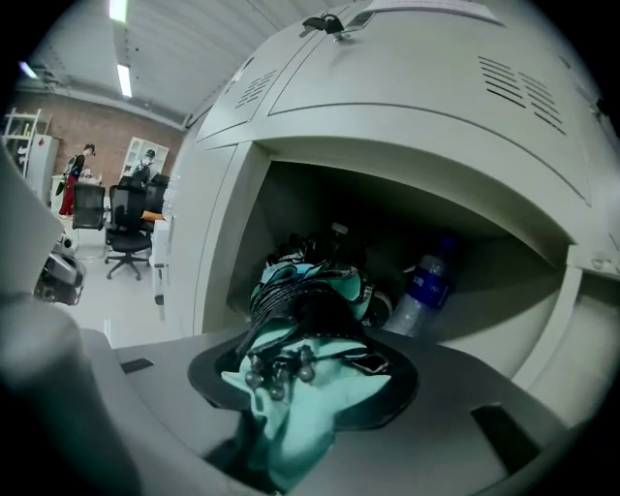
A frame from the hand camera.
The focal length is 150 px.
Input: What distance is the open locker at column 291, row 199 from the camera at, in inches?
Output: 9.1 inches
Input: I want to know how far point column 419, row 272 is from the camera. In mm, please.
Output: 203 millimetres
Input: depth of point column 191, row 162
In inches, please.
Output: 9.6 inches
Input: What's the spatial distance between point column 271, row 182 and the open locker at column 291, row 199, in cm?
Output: 4.6 centimetres
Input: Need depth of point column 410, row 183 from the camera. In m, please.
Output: 0.079 metres
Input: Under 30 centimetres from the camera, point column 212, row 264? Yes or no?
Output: yes
